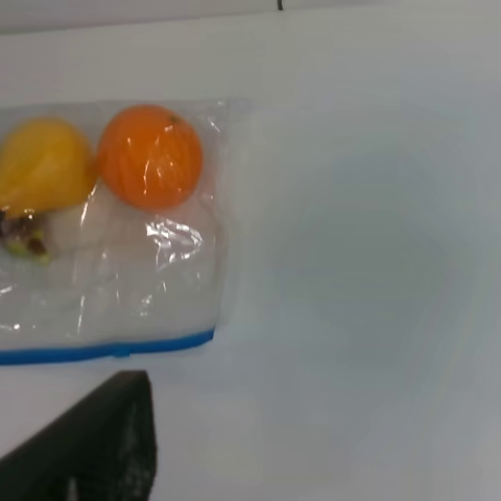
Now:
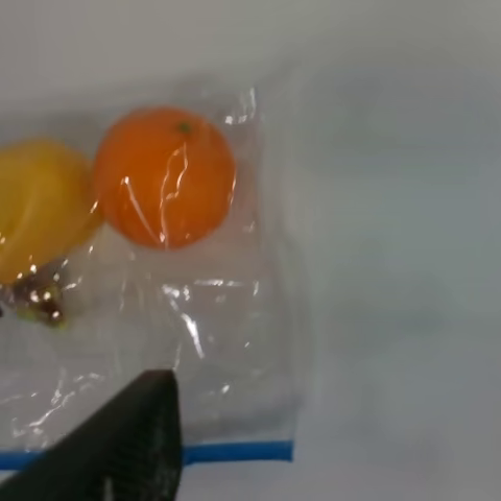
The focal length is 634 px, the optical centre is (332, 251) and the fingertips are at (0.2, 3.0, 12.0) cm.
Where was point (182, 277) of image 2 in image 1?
[149, 231]
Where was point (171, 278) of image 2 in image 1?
[140, 233]
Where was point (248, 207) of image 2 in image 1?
[209, 187]
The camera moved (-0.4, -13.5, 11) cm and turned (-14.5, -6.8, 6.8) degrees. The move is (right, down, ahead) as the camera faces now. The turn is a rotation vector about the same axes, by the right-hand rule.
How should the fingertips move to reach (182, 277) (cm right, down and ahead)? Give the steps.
Same point in image 1: (149, 231)
Lens distortion: small
Corrected for the turn = (149, 231) rotated by (14.5, 6.8, -6.8) degrees = (213, 87)
Disparity in y = 87 - 277 = -190 px
Pixels from centre = 87 - 251 = -164 px
Depth = (focal length × move down - pixels from centre × move ahead) / disparity = (634 × (-13.5) - (-164) × 11) / (-190) = (-8559 - (-1804)) / (-190) = -6755 / (-190) = 35.6 cm
Right of the camera = (x - centre x) × depth / focal length = (182 - 332) × 35.6 / 634 = -8.4 cm
Down from the camera = (y - centre y) × depth / focal length = (277 - 251) × 35.6 / 634 = 1.5 cm
From the fingertips = (right, down, depth) - fingertips = (-8.4, 1.5, 35.6) - (0.2, 3.0, 12.0) = (-8.6, -1.5, 23.6) cm
If I closed now, would that point be between the fingertips? no
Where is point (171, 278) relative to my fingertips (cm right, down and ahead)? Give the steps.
Same point in image 1: (140, 233)
Lens distortion: small
Corrected for the turn = (140, 233) rotated by (14.5, 6.8, -6.8) degrees = (204, 90)
Disparity in y = 90 - 278 = -188 px
Pixels from centre = 90 - 251 = -161 px
Depth = (focal length × move down - pixels from centre × move ahead) / disparity = (634 × (-13.5) - (-161) × 11) / (-188) = (-8559 - (-1771)) / (-188) = -6788 / (-188) = 36.1 cm
Right of the camera = (x - centre x) × depth / focal length = (171 - 332) × 36.1 / 634 = -9.2 cm
Down from the camera = (y - centre y) × depth / focal length = (278 - 251) × 36.1 / 634 = 1.5 cm
From the fingertips = (right, down, depth) - fingertips = (-9.2, 1.5, 36.1) - (0.2, 3.0, 12.0) = (-9.4, -1.5, 24.1) cm
If I closed now, would that point be between the fingertips? no
